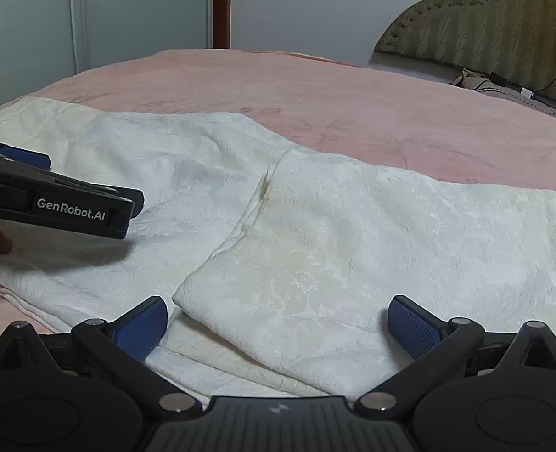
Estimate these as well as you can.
Give me the range from the camera to the spot at pixel (102, 152).
[A] 42.2 cm
[B] 26.8 cm
[C] 66.7 cm
[D] 17.0 cm
[B]
Give me the range from the camera to the spot at pixel (147, 23).
[A] 168.3 cm
[B] 109.2 cm
[B]
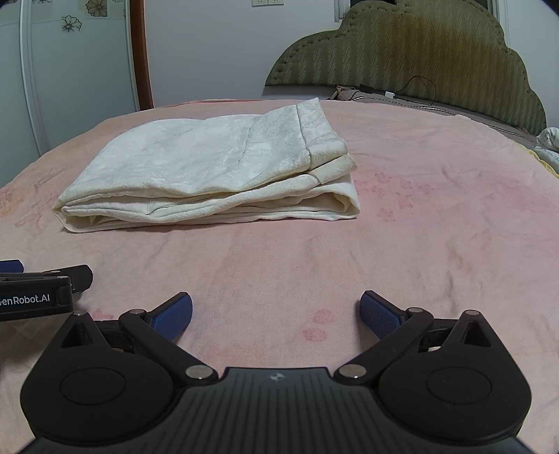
Give me the range from the camera to the spot at pixel (424, 100).
[A] 119.8 cm
[B] 62.1 cm
[A]
Give me the range from the camera to the spot at pixel (356, 245).
[A] 16.8 cm
[B] 8.5 cm
[A]
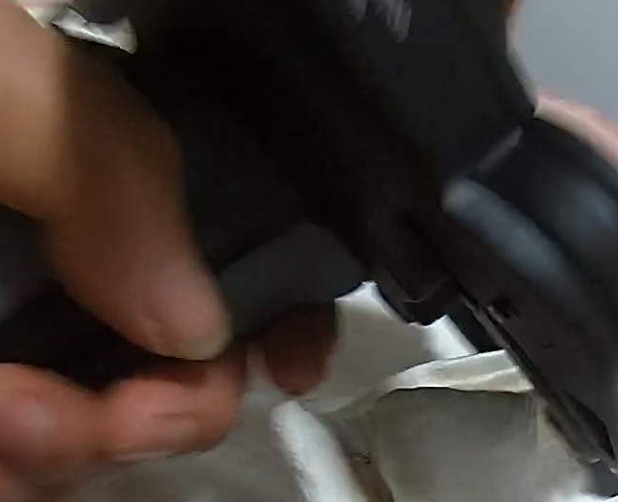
Give me the range from the camera to the spot at pixel (56, 101).
[A] 18.2 cm
[B] 9.5 cm
[B]
Give me the range from the camera to the spot at pixel (174, 299).
[A] 7.3 cm
[B] 5.0 cm
[C] 10.4 cm
[C]
